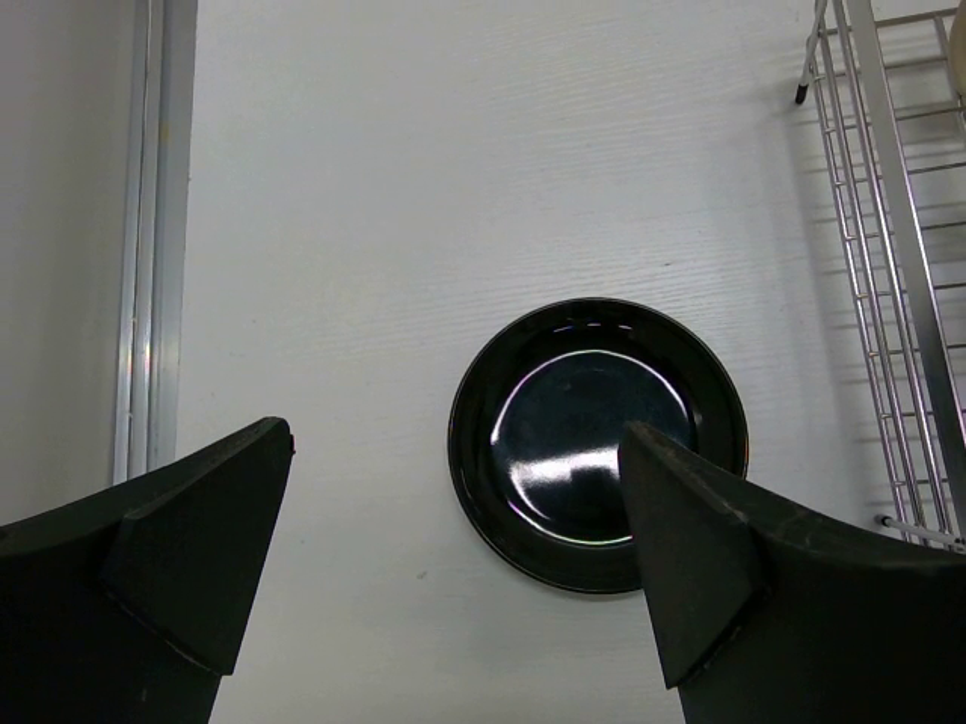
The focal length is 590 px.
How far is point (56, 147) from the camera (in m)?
0.41
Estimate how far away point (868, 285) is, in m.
0.28
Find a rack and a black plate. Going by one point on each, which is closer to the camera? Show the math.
Rack: at (907, 275), depth ≈ 21.2 cm
Black plate: at (548, 395), depth ≈ 32.3 cm
Compare the depths: 21.2 < 32.3
Answer: rack
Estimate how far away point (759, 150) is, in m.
0.33
